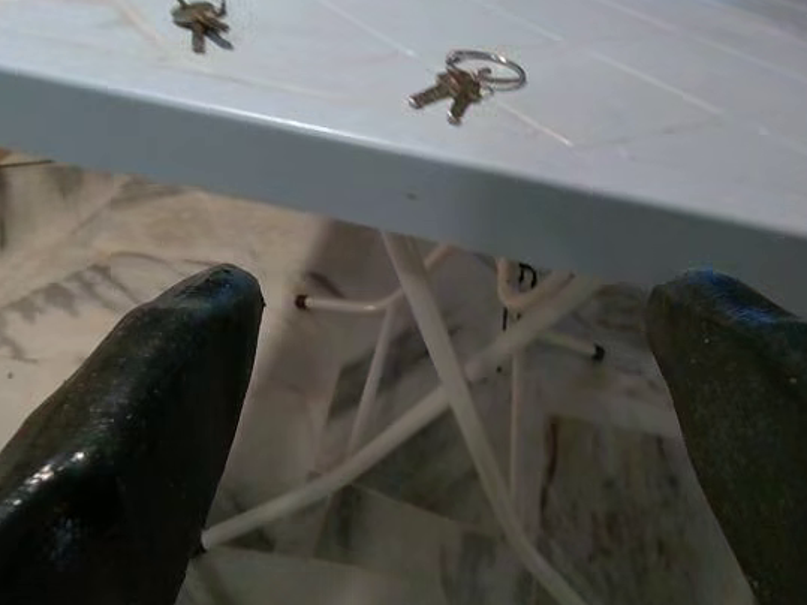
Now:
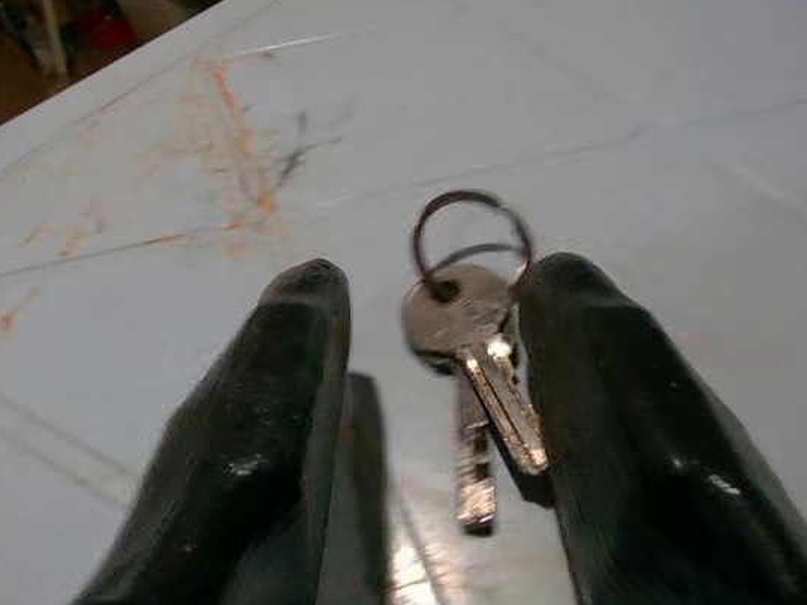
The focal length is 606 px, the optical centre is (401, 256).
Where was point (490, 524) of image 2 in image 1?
[202, 49]
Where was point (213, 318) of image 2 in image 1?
[87, 14]
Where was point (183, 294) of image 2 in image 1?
[69, 8]
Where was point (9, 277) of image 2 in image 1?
out of view
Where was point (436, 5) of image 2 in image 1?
out of view
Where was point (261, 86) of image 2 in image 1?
out of view
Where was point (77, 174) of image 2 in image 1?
out of view
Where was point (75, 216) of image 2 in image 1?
out of view
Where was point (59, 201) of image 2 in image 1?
out of view
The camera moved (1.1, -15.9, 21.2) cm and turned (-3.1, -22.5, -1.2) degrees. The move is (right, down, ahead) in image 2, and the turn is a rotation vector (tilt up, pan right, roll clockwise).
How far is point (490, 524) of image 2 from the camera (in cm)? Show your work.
Match in image 1: (202, 49)
Lens distortion: small
Without the rotation = (202, 49) rotated by (3.1, 22.5, 1.2) degrees = (450, 20)
Shift in y = 20 − 524 = -504 px
Pixels from centre = 20 − 256 = -236 px
Depth = (focal length × move down − pixels from centre × move ahead) ÷ shift = (606 × (-15.9) − (-236) × 21.2) ÷ (-504) = (-9635.4 − (-5003.2)) ÷ (-504) = -4632.2 ÷ (-504) = 9.2 cm
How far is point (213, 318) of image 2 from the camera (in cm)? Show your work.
Match in image 1: (87, 14)
Lens distortion: small
Without the rotation = (87, 14) rotated by (3.1, 22.5, 1.2) degrees = (350, 0)
Shift in y = 0 − 318 = -318 px
Pixels from centre = 0 − 256 = -256 px
Depth = (focal length × move down − pixels from centre × move ahead) ÷ shift = (606 × (-15.9) − (-256) × 21.2) ÷ (-318) = (-9635.4 − (-5427.2)) ÷ (-318) = -4208.2 ÷ (-318) = 13.2 cm
